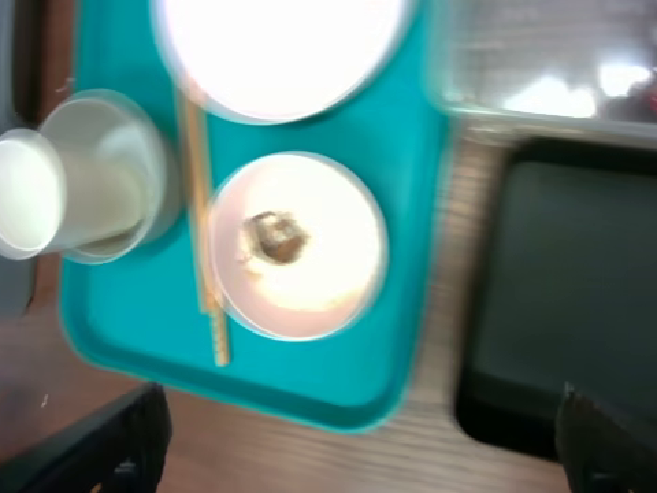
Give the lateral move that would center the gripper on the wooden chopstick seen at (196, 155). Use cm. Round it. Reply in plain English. The side-to-side move that centers the gripper on the wooden chopstick seen at (196, 155) is 13 cm to the left.
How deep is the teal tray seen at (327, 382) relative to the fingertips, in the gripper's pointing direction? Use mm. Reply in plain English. Ignoring sideways offset, the teal tray seen at (327, 382) is ahead of the fingertips along the tool axis by 190 mm.
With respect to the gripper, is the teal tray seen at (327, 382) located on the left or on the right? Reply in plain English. With respect to the fingers, the teal tray seen at (327, 382) is located on the left.
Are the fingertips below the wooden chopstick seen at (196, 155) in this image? Yes.
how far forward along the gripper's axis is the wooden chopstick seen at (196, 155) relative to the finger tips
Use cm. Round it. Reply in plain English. Projected onto the approach axis, the distance from the fingertips to the wooden chopstick seen at (196, 155) comes to 27 cm.
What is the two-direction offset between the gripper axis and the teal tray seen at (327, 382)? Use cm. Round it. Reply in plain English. The in-plane displacement from the gripper axis to the teal tray seen at (327, 382) amounts to 3 cm to the left and 16 cm down.
